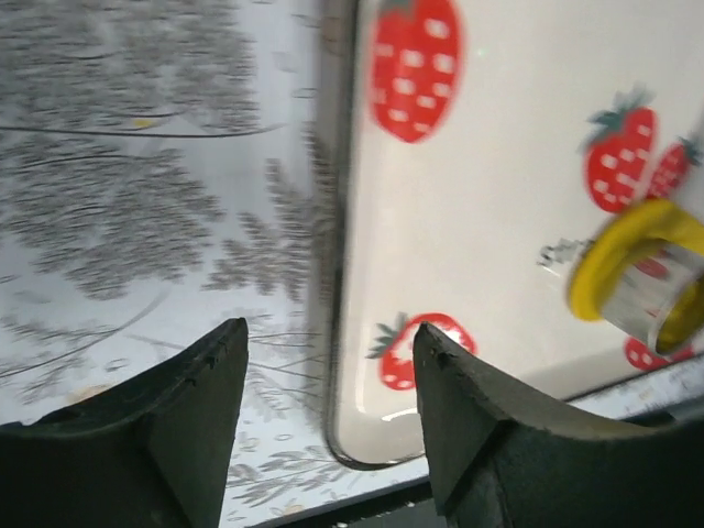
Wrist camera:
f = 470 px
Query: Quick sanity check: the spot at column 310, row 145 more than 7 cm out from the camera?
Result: Yes.
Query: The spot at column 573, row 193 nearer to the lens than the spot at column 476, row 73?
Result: No.
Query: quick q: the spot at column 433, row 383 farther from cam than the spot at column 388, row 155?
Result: No.
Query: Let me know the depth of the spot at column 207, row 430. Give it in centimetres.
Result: About 10.1 cm.
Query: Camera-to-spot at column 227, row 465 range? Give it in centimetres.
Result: About 12.0 cm.
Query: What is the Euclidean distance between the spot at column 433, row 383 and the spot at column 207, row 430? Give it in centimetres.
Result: About 5.4 cm.
